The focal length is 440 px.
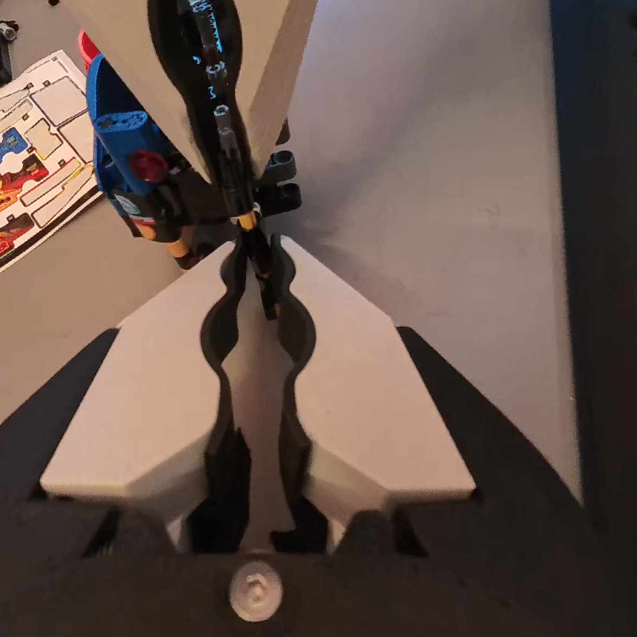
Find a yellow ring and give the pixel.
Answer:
(247, 221)

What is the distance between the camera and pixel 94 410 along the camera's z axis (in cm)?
7.2

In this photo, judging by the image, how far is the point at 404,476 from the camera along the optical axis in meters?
0.069

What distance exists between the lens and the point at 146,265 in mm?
183

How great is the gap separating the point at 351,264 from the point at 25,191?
0.531 ft

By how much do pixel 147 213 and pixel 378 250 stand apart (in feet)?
0.315

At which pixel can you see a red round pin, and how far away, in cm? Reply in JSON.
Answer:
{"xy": [151, 168], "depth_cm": 11.8}

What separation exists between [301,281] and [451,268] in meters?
0.097

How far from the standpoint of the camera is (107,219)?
0.190 m

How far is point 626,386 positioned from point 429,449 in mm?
116

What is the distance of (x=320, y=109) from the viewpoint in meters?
0.212

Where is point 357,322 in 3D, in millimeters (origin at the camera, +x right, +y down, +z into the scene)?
(8, 0, 98)

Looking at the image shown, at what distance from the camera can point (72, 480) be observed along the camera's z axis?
62mm

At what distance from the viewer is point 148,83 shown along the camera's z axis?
0.088 metres

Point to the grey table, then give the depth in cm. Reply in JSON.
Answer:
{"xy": [404, 160], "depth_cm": 20.2}

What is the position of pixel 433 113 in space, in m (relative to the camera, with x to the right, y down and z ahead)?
(0.054, -0.099, 0.212)

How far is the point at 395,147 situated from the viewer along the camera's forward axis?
205 mm
